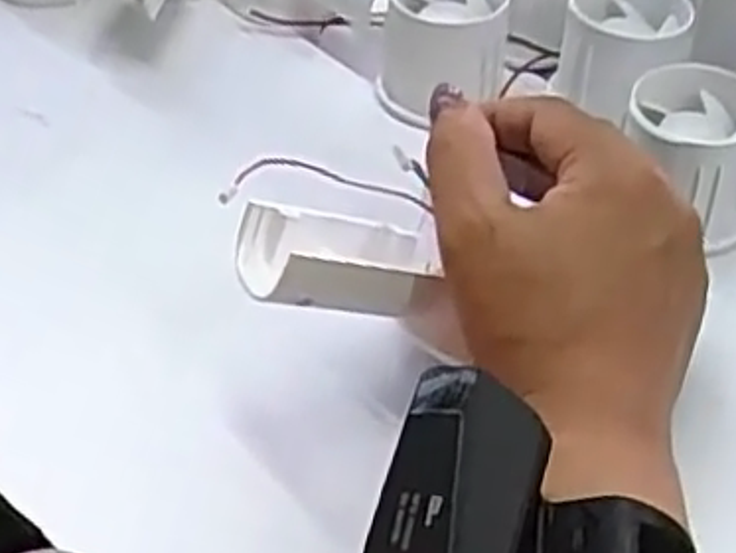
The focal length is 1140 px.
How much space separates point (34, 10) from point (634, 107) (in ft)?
0.951

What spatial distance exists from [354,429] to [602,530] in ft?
0.384

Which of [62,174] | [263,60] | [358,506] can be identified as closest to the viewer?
[358,506]

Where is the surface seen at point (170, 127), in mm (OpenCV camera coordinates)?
(-80, -61, 468)

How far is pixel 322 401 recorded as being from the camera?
376 mm

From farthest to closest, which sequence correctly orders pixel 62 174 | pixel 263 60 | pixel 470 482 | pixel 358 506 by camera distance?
pixel 263 60, pixel 62 174, pixel 358 506, pixel 470 482

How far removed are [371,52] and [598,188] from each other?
21.0 cm

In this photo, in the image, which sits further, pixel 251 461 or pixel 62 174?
pixel 62 174

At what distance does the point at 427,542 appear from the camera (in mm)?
244

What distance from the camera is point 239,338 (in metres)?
0.394

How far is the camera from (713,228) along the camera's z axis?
422 mm

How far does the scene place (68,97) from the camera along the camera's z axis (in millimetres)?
479

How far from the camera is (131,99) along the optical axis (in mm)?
484

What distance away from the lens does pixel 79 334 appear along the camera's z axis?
40.3cm

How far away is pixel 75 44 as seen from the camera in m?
0.520

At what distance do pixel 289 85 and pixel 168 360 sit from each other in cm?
15.8

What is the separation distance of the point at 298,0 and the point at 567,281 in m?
0.262

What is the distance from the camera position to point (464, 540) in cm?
24.5

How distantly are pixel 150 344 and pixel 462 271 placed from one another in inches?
5.15

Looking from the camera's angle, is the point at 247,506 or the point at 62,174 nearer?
the point at 247,506

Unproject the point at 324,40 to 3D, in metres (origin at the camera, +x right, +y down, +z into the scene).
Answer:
(-0.020, -0.108, 0.523)

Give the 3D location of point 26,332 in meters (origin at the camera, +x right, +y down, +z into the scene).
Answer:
(-0.117, 0.019, 0.402)

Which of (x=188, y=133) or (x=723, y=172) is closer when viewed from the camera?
(x=723, y=172)
